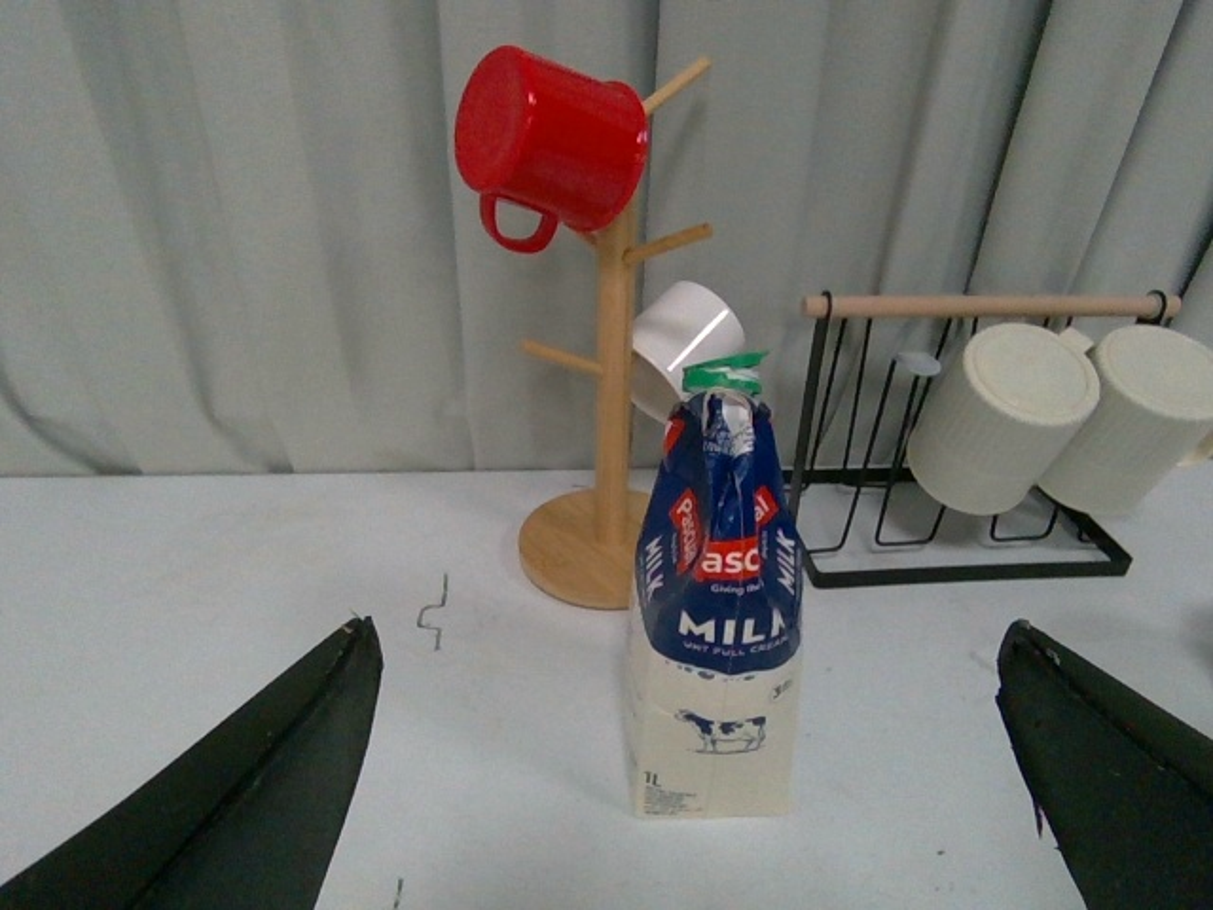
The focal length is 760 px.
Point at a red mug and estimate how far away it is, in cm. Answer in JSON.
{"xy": [550, 137], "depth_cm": 33.3}
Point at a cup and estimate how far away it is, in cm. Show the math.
Pixel: (1016, 397)
Edge pixels: (936, 497), (1062, 336)
Apparent size = sqrt((1062 - 936)^2 + (497 - 336)^2) = 204 px
Real size ≈ 11.8 cm
Depth = focal length * real size / apparent size = 760 * 11.8 / 204 = 44.0 cm
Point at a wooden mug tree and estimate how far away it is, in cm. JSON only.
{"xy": [579, 539], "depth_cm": 51.9}
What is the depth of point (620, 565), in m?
0.50
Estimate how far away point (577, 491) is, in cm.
56.6
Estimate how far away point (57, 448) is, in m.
0.58
